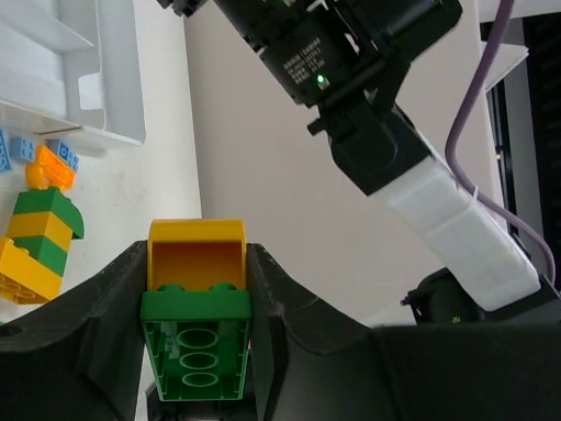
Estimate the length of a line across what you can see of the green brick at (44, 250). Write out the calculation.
True size ≈ 3.4 cm
Opposite edges: (25, 237), (65, 265)
Size in the image = √((65 - 25)² + (265 - 237)²) = 49 px
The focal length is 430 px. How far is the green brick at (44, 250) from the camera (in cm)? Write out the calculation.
Distance from the camera = focal length × true size / size in the image = 430 × 3.4 / 49 = 29.8 cm
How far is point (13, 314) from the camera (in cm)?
30.0
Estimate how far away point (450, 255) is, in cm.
37.7
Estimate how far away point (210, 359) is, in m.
0.143
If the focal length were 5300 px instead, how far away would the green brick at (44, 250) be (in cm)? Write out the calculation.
Distance from the camera = focal length × true size / size in the image = 5300 × 3.4 / 49 = 367.8 cm
